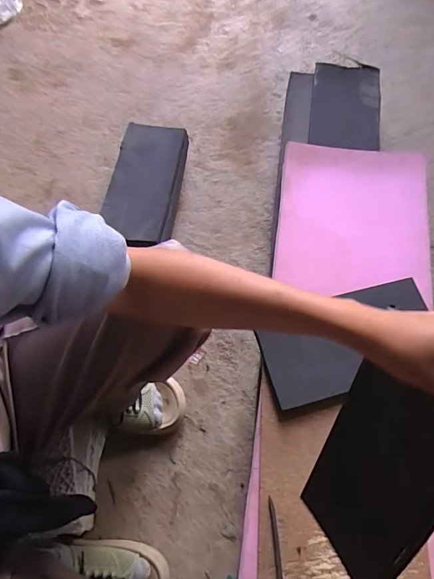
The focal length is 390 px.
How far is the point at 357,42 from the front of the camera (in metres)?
1.056

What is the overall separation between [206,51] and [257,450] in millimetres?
1026

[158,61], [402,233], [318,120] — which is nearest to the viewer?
[402,233]

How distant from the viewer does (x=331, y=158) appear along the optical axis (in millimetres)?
773

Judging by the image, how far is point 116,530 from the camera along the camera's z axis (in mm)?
604

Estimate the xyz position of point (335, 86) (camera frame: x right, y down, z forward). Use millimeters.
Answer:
(269, -460, 885)

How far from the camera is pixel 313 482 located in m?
0.447

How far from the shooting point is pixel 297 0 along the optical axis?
3.738 feet

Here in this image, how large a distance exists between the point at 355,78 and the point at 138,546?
3.341 feet

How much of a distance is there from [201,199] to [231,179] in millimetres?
88

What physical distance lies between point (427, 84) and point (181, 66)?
62.6cm

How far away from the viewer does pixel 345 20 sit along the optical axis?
3.587 ft

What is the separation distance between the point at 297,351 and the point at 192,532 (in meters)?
0.329

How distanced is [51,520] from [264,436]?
0.300 metres

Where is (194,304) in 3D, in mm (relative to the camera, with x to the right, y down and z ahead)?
(-19, 13, 336)

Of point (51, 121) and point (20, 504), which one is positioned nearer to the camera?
point (20, 504)

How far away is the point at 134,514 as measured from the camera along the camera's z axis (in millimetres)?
611

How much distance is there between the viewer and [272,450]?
56.0 cm

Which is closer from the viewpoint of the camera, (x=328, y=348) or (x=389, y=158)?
(x=328, y=348)

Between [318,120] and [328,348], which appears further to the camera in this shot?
[318,120]

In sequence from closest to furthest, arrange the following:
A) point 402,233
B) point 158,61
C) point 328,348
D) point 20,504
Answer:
1. point 20,504
2. point 328,348
3. point 402,233
4. point 158,61

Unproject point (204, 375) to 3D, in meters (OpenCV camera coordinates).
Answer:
(-0.022, 0.157, 0.703)

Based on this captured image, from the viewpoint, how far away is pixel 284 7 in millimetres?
1128
